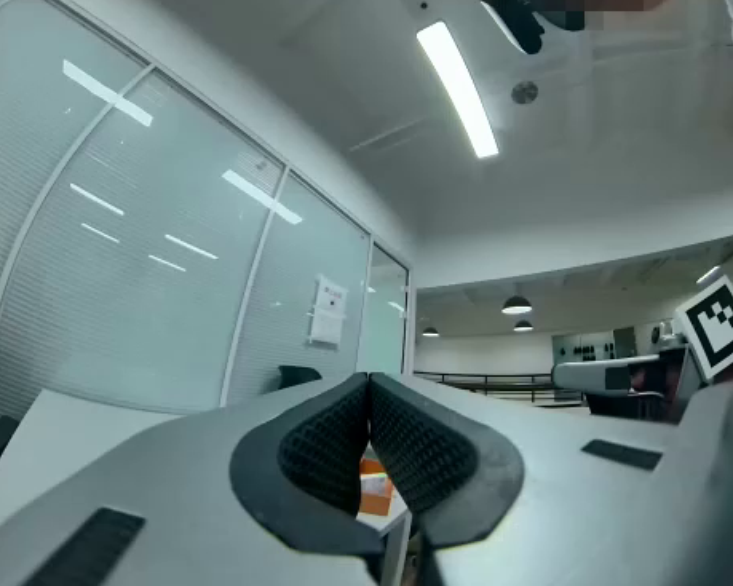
Please verify whether the lens is less than 2 m from the spot at pixel x=166, y=256. True or false?
true
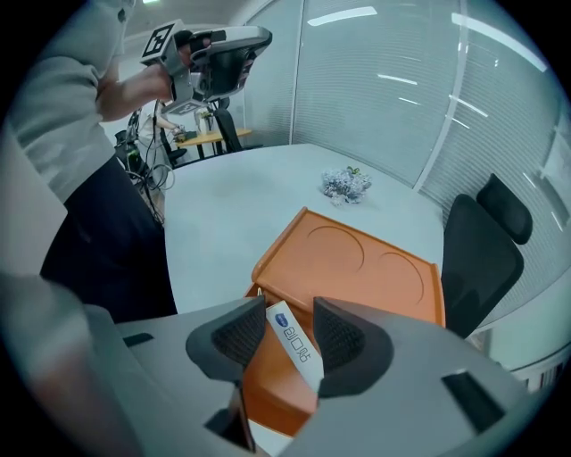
Please verify whether the lens is less than 2 m from the spot at pixel x=345, y=137. True or false?
true
